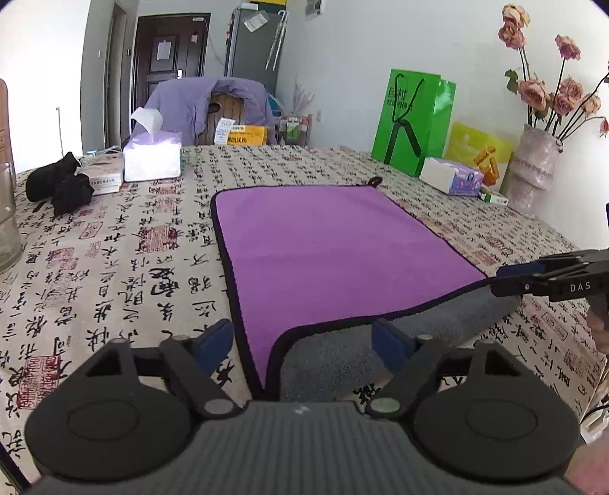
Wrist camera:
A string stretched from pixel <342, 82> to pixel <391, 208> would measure 156.2 cm.
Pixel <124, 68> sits 287.5 cm from the camera.
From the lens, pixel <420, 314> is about 21.3 cm away.
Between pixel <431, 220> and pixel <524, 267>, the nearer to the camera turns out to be pixel <524, 267>.
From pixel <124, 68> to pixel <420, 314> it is 467.4 cm.
